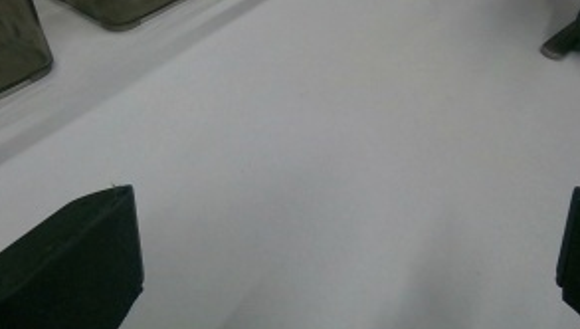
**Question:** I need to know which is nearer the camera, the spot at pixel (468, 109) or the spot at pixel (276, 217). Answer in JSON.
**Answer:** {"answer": "spot at pixel (276, 217)"}

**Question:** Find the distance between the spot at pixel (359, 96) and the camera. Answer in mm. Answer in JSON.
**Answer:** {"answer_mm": 197}

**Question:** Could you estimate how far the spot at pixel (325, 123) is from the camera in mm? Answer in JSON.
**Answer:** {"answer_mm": 183}

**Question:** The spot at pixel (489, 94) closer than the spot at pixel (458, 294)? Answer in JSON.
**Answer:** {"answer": false}

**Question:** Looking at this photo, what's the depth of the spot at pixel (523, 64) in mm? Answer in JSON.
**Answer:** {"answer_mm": 225}

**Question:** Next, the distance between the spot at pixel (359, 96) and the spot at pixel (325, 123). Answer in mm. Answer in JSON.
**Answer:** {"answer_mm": 25}

